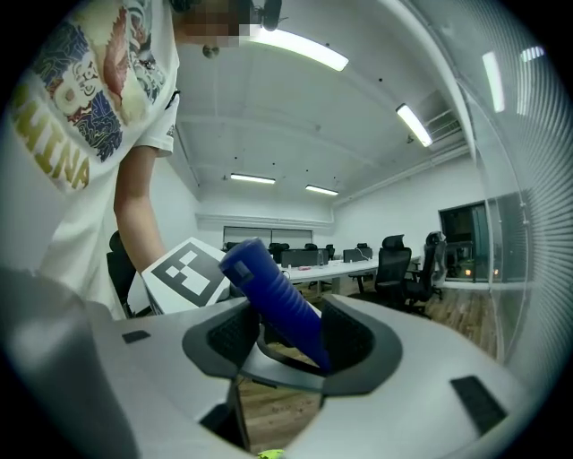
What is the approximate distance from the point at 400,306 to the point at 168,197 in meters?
4.328

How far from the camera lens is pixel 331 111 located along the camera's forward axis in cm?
220.3

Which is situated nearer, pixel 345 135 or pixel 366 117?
pixel 366 117

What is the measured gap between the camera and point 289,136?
2948 millimetres

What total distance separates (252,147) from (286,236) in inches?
142.62

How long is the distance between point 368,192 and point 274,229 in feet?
12.732

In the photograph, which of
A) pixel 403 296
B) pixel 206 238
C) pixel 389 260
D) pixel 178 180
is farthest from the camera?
pixel 206 238

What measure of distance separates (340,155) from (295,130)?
1.617 meters

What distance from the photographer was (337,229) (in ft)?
19.452

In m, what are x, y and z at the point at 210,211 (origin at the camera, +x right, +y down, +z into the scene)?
(-2.935, -0.692, 4.565)

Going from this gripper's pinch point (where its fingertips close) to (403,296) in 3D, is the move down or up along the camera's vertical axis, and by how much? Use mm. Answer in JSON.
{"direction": "down", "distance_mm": 704}

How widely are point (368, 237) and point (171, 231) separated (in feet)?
18.946

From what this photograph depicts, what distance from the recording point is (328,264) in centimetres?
236.7

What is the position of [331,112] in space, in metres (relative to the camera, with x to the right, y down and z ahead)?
(0.862, -2.437, 2.224)

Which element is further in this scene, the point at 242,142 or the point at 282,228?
the point at 282,228

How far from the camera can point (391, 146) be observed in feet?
9.310

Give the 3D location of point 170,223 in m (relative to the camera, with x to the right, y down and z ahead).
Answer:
(-2.646, -0.136, 2.419)

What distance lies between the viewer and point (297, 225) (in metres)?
5.638

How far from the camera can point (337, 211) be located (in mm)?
5986

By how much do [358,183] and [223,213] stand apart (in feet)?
17.383

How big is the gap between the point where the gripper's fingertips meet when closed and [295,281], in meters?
1.458

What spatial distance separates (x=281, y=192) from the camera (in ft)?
18.025

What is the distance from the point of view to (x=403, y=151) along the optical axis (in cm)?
288.7

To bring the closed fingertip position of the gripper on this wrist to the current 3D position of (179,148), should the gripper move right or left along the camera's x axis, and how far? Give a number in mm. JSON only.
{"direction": "left", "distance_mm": 2746}

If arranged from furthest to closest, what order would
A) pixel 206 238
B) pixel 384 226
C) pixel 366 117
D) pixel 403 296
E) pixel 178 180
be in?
1. pixel 206 238
2. pixel 384 226
3. pixel 178 180
4. pixel 366 117
5. pixel 403 296

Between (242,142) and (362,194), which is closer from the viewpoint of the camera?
(242,142)

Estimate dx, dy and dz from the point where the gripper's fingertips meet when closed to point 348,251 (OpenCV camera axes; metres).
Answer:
(1.174, 0.378, 2.449)
